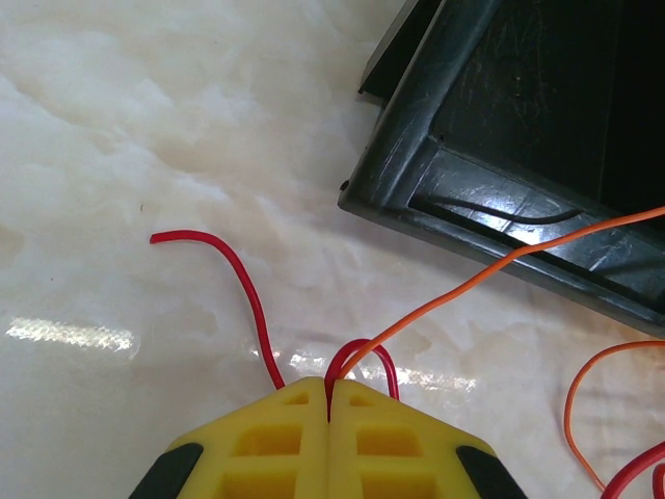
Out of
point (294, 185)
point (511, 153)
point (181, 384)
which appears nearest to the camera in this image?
point (181, 384)

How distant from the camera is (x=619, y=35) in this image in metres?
0.189

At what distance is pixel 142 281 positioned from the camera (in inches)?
4.44

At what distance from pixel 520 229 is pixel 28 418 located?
5.28 inches

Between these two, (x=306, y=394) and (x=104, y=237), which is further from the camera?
(x=104, y=237)

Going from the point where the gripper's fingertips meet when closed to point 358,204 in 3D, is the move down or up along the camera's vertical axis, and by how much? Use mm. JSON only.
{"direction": "up", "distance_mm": 47}

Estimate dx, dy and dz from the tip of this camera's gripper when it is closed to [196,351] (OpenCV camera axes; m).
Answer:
(-0.037, -0.007, 0.020)

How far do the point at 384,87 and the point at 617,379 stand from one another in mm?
140

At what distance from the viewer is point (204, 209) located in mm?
122

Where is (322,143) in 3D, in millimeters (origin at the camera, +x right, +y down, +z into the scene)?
(-1, -37, 137)

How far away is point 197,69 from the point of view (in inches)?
5.10

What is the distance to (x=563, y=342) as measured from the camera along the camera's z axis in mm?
151

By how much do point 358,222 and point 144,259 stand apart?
66mm

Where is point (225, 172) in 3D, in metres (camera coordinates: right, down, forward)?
(-0.031, -0.025, 0.126)

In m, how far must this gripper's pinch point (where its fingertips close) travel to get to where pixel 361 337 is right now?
0.037

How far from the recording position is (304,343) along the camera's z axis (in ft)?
0.403

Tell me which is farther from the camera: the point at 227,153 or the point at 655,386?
the point at 655,386

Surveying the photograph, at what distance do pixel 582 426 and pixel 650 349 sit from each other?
0.048 meters

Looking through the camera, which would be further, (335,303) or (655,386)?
(655,386)

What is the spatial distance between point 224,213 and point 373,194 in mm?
48

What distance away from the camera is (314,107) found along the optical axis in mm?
139

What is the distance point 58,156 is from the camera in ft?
0.369

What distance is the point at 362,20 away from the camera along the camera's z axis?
15.2cm

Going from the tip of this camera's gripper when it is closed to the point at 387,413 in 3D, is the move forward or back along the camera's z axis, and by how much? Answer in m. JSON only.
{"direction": "back", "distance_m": 0.019}

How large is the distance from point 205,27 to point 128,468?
13.3 centimetres

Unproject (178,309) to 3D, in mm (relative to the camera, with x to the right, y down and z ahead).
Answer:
(-41, 16, 114)

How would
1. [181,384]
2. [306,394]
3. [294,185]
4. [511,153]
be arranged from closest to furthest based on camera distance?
[306,394] < [181,384] < [294,185] < [511,153]
